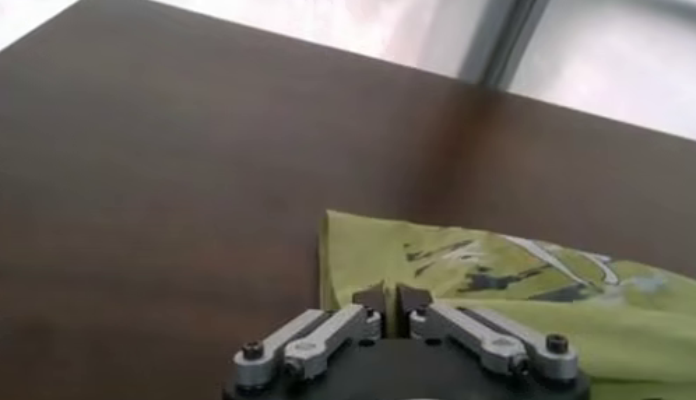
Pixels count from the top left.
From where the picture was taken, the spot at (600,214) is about 18.2 in away.
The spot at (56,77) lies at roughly 17.7 in from the camera.
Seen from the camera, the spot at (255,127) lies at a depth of 17.9 in.
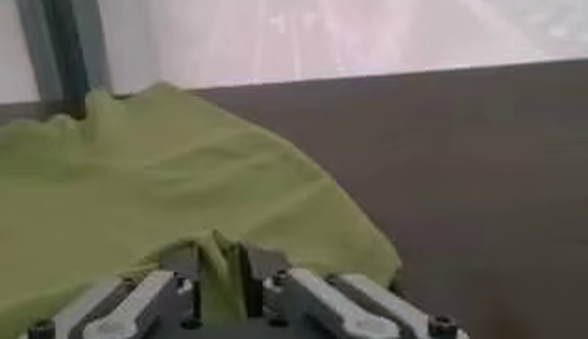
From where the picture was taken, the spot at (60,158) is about 18.2 in away.
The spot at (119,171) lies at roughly 17.7 in from the camera.
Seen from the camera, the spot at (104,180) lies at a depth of 17.6 in.
